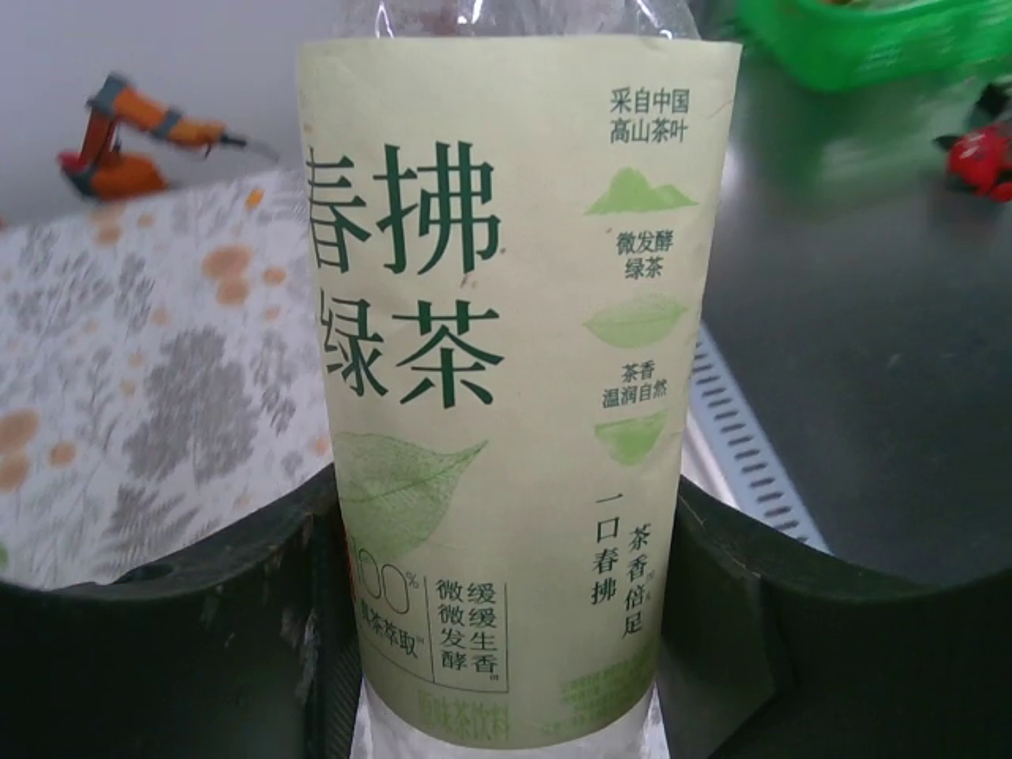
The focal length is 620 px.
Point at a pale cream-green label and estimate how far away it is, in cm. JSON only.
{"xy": [514, 190], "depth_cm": 6.5}
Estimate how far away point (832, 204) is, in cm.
56.5
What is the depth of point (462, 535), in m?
0.08
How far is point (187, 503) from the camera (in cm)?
44.8
